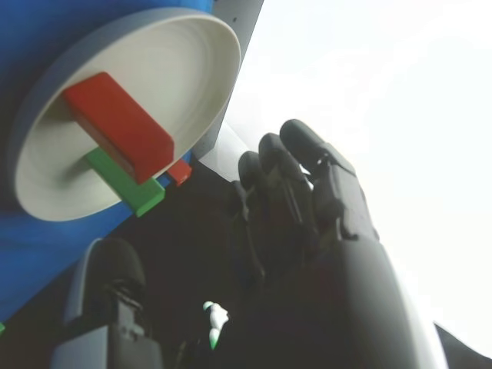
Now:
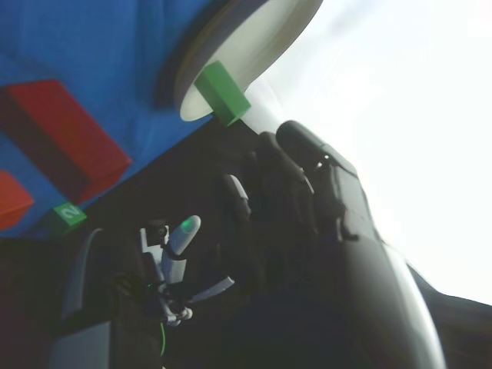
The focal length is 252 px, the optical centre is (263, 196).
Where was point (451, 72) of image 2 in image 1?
[452, 107]
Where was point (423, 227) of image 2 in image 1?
[452, 287]
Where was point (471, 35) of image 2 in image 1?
[472, 57]
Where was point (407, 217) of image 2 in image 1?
[429, 275]
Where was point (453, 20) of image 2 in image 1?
[441, 40]
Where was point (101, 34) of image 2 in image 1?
out of view
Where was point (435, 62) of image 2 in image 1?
[427, 96]
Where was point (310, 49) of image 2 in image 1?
[272, 95]
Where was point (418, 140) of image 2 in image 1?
[424, 189]
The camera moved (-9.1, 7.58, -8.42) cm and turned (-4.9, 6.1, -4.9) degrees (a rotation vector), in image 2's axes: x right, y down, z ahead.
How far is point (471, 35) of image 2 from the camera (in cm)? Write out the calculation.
Match in image 1: (472, 57)
Lens distortion: too large to triangulate
Depth ~ 30.4 cm
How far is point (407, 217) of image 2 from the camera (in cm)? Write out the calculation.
Match in image 1: (429, 275)
Lens distortion: small
Without the rotation = (429, 275) rotated by (4.9, -6.1, 4.9) degrees = (384, 260)
Disparity in y = 260 - 217 = 43 px
Pixels from centre = 260 - 196 = 64 px
Depth = (focal length * move down - pixels from centre * move ahead) / disparity = (252 * 7.58 - 64 * (-8.42)) / 43 = (1910.16 - (-538.88)) / 43 = 2449.04 / 43 = 57.0 cm
